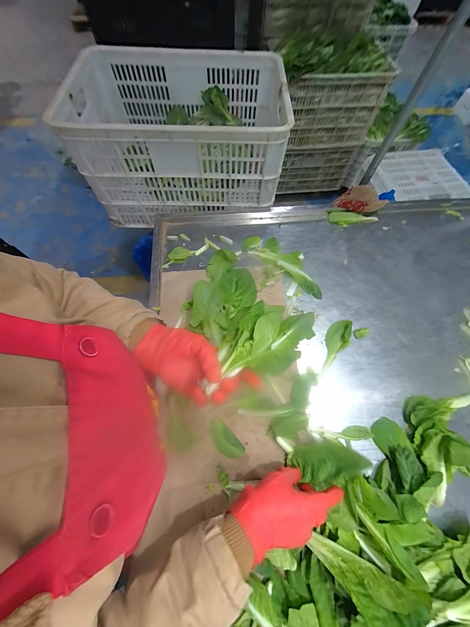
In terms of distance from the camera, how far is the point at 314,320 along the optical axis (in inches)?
18.90

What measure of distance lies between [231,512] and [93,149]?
0.815 m

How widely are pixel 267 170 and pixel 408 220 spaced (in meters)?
0.416

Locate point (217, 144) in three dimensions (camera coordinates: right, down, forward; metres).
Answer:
(-0.044, -0.433, 0.560)

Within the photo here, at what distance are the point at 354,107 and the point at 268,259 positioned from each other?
118.6 centimetres

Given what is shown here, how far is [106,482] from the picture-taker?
0.175 metres

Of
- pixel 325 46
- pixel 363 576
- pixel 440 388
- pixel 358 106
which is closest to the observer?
pixel 363 576

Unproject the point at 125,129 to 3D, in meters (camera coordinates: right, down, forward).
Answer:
(-0.256, -0.433, 0.513)

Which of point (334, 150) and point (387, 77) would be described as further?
point (334, 150)

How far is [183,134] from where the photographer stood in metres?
0.533

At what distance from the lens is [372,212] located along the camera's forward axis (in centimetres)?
59.9

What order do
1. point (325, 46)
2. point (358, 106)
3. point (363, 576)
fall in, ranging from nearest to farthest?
point (363, 576), point (325, 46), point (358, 106)

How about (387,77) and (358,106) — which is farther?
(358,106)

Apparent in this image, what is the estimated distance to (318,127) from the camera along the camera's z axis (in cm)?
118.1

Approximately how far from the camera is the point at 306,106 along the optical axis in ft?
3.570

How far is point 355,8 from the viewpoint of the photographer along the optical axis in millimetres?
1050

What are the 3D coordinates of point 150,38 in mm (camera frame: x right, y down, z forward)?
(-268, -868, 692)

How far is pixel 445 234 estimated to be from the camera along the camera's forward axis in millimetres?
585

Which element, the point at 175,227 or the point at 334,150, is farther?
the point at 334,150

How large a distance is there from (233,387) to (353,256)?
44.5 centimetres

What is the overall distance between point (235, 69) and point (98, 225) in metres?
1.334

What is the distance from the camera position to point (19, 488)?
13.9 cm

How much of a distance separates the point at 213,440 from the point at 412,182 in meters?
1.241
